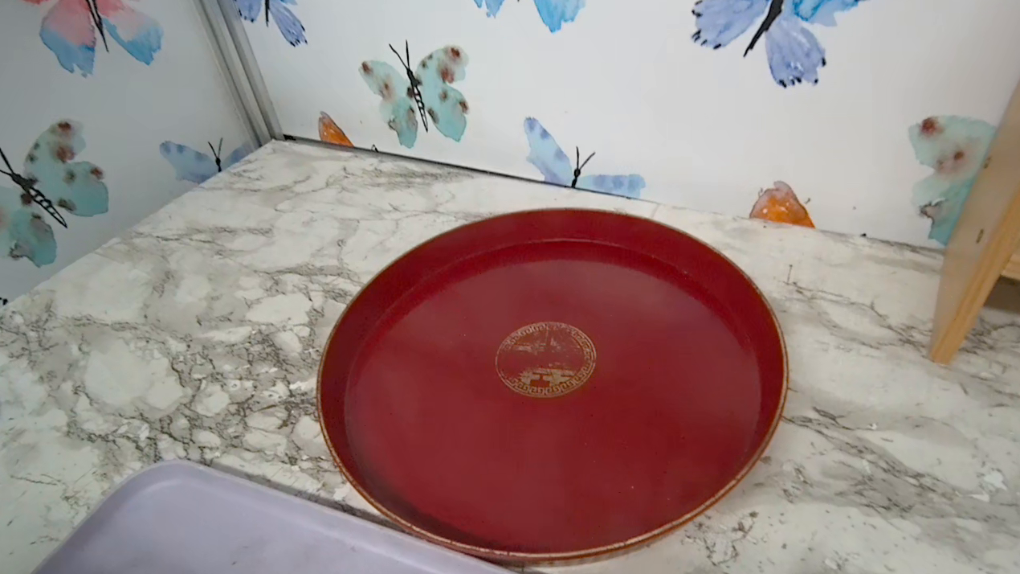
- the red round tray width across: 0.293 m.
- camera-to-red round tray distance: 0.372 m.
